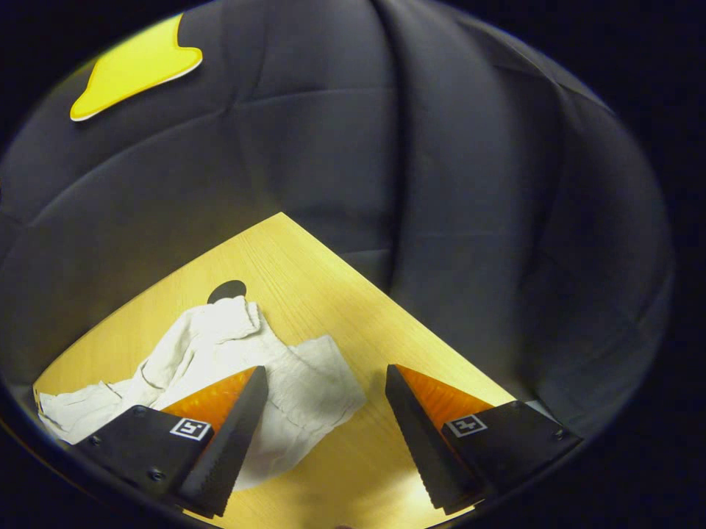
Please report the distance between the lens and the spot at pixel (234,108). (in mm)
approx. 217 millimeters

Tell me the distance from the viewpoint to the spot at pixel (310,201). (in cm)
approx. 42.8 centimeters

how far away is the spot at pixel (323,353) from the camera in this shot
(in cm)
approx. 19.3 centimeters

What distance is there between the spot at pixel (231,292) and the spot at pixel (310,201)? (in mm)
approx. 244 millimeters

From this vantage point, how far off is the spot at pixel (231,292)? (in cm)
approx. 28.7 centimeters

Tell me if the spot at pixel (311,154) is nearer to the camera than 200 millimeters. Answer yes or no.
no

